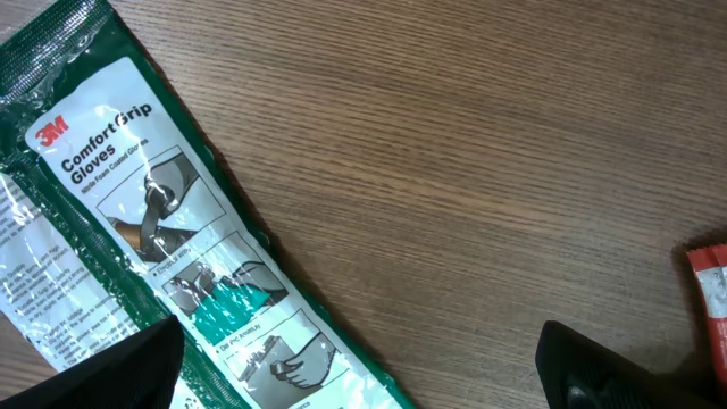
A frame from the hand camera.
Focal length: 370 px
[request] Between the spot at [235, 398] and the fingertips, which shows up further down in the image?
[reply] The spot at [235, 398].
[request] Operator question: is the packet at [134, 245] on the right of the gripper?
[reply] No.
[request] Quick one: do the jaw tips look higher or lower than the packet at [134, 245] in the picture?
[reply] Lower.
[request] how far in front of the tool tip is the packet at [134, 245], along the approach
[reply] About 7.6 cm.
